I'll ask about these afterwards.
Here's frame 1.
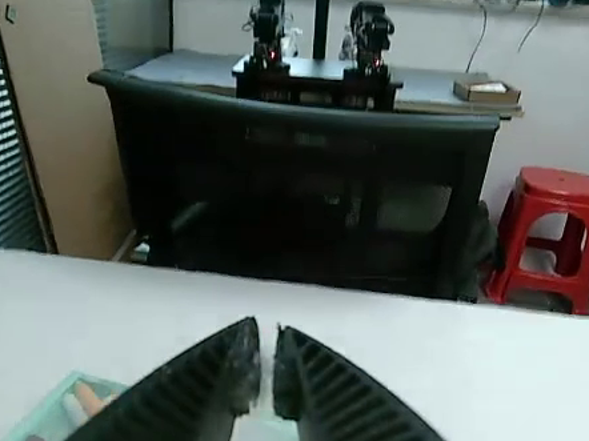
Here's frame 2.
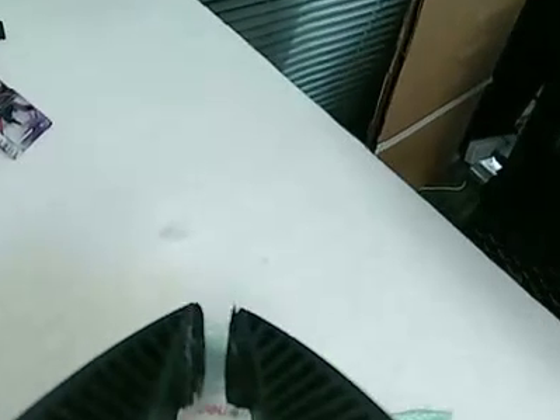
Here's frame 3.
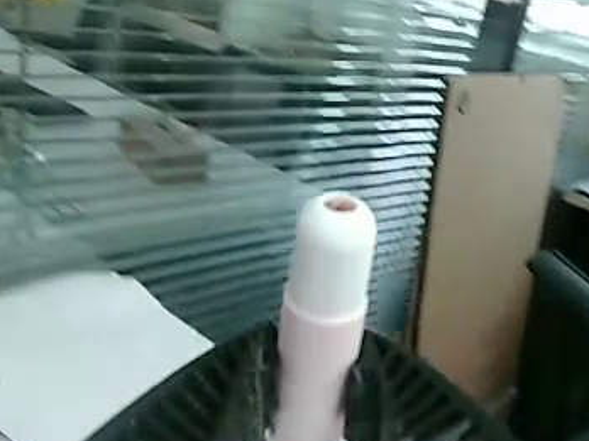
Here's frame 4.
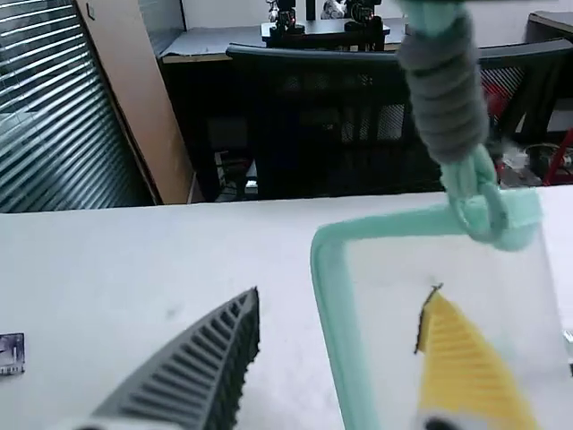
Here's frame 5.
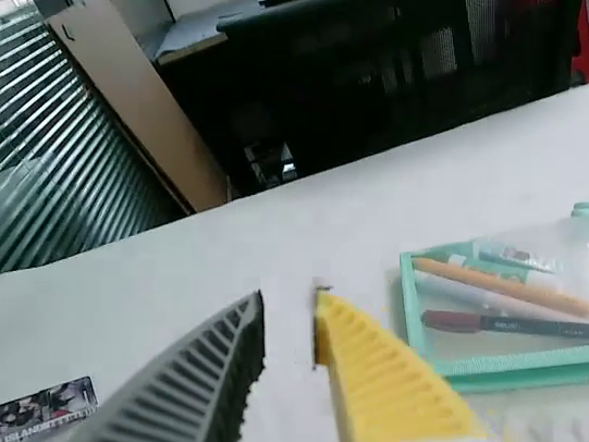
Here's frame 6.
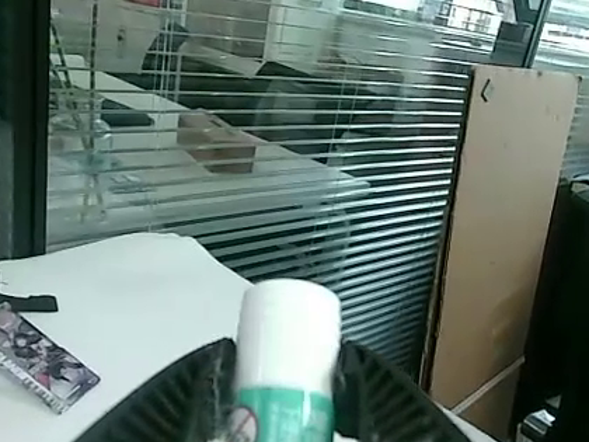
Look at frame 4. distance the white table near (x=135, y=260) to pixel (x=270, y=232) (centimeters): 16
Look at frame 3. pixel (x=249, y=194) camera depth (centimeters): 98
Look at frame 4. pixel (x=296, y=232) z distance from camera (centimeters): 50
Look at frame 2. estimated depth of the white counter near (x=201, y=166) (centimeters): 49
